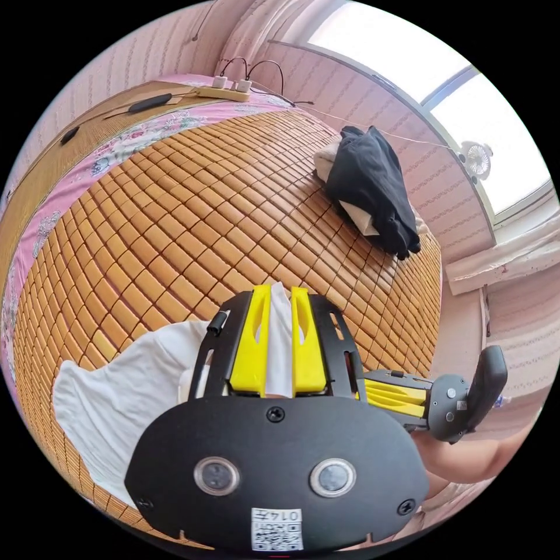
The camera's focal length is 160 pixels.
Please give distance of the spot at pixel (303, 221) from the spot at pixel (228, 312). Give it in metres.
~0.219 m.
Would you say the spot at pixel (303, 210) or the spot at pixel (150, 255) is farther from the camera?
The spot at pixel (303, 210).
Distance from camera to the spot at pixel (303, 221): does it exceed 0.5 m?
No.
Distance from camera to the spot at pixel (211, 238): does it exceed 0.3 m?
No.
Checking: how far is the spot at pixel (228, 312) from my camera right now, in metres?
~0.092 m.
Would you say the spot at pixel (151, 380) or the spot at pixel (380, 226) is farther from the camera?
The spot at pixel (380, 226).
